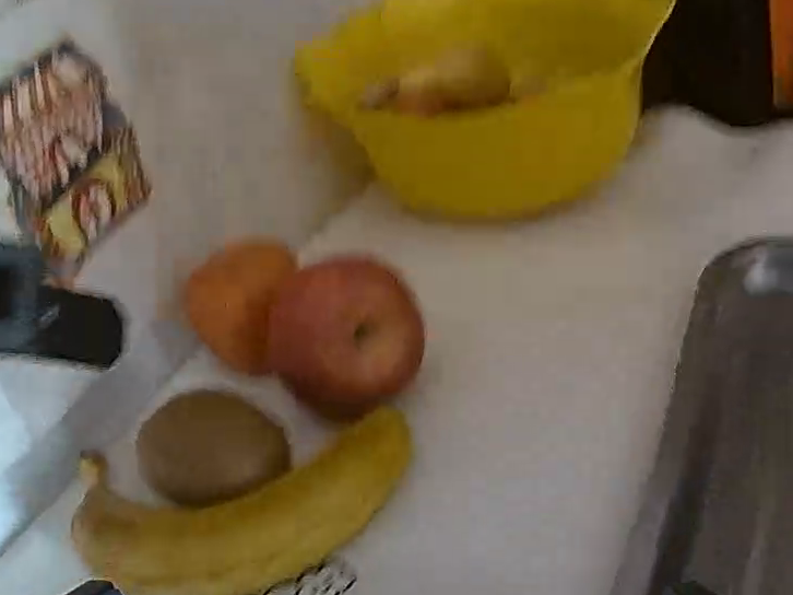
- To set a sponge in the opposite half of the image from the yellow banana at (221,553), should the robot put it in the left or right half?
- Right
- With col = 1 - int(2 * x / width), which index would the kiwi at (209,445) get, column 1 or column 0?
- Column 1
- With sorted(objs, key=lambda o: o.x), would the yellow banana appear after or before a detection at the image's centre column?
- Before
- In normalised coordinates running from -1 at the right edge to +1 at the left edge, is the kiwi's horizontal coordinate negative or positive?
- Positive
